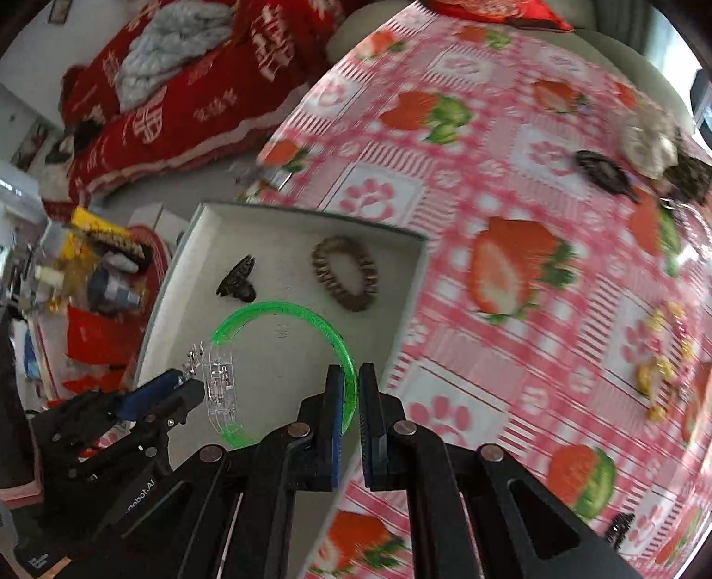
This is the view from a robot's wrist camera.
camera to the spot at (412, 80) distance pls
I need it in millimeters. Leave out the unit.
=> 262
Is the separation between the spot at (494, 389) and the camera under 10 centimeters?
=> No
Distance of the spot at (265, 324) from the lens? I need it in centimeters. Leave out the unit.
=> 21.1
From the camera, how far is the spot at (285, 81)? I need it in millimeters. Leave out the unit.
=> 702
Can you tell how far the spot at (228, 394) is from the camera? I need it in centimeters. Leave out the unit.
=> 13.4
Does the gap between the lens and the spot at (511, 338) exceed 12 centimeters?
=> Yes
